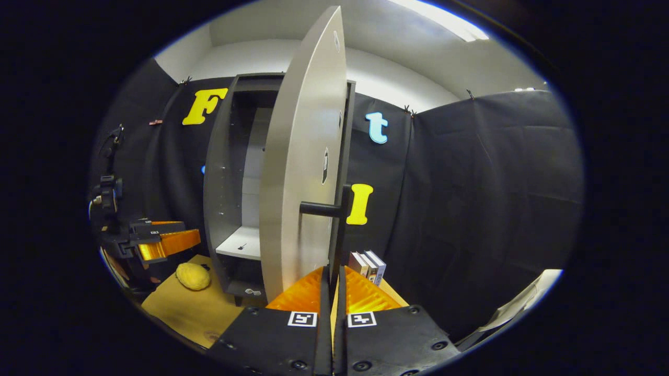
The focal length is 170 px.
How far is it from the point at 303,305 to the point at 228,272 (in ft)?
1.832

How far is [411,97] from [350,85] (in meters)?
1.038

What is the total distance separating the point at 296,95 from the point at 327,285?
157 millimetres

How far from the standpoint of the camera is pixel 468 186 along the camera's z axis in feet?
2.062

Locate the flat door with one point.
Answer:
(300,172)

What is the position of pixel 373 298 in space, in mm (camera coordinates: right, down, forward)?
(24, 77, 84)

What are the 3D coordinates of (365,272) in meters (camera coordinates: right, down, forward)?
(0.108, 0.335, 0.544)

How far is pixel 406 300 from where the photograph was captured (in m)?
0.804

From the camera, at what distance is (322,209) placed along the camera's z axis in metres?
0.132

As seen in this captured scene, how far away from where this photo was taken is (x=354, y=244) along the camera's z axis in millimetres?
992

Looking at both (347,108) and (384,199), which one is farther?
(384,199)

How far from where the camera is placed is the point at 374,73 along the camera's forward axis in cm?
96.9

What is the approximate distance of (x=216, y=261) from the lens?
371 mm

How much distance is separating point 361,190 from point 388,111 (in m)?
0.621

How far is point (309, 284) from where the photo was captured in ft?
0.353

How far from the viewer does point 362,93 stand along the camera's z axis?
939 millimetres

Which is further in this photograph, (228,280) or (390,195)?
(390,195)

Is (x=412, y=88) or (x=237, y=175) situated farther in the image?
(x=412, y=88)
